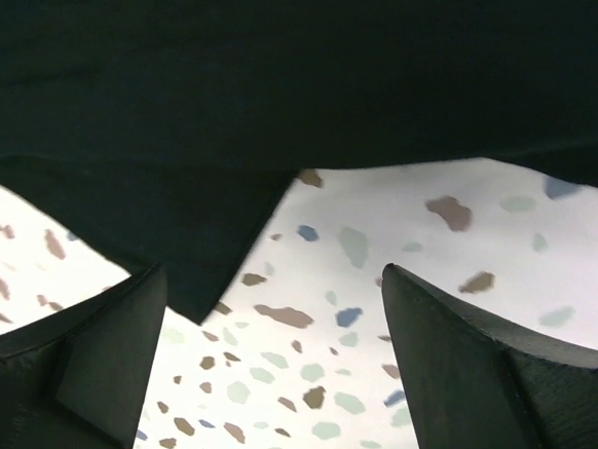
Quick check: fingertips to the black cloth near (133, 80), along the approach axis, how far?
3.0 inches
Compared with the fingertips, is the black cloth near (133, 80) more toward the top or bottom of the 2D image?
Top
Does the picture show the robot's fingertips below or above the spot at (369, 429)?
Above
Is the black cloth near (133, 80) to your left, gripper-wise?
Yep
